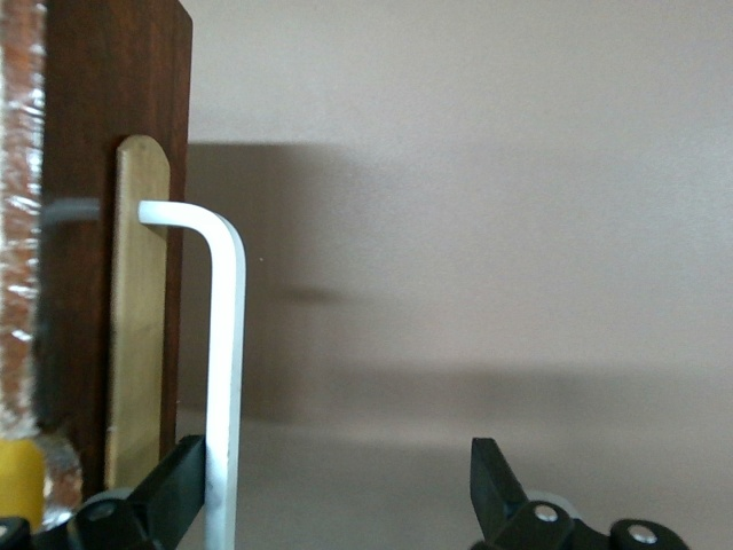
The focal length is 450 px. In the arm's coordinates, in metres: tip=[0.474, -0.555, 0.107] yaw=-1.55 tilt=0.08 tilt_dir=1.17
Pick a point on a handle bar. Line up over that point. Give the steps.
Handle bar: at (227, 366)
Going straight down, the gripper lands at: (368, 368)
Offset right in the image ≈ -0.032 m
Offset up in the image ≈ 0.038 m
Image right, in the arm's axes = (cos(yaw), sin(yaw)) = (cos(-1.55), sin(-1.55)) = (0.021, -1.000)
Image up, in the arm's axes = (-sin(yaw), cos(yaw)) = (1.000, 0.021)
Move = offset right * image right + offset up * image up = -0.032 * (0.021, -1.000) + 0.038 * (1.000, 0.021) = (0.037, 0.033) m
Goal = tip + move = (0.474, -0.555) + (0.037, 0.033) = (0.511, -0.522) m
Length of the move = sqrt(0.037^2 + 0.033^2) = 0.050 m
Lined up to begin with (within 0.02 m)? 0.050 >= 0.02, so no
